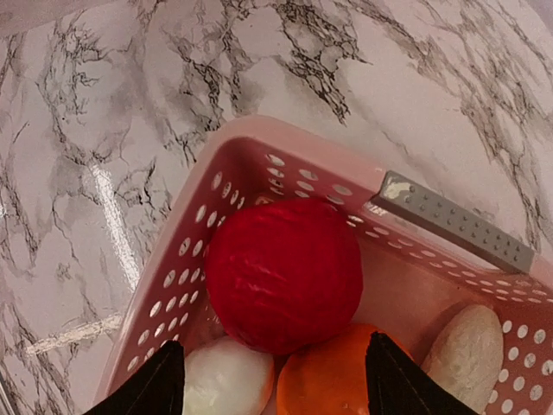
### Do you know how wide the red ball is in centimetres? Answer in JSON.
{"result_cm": 6.6}

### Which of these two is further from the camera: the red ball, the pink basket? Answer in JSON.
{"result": "pink basket"}

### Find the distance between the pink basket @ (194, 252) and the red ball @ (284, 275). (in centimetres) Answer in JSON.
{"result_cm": 4.7}

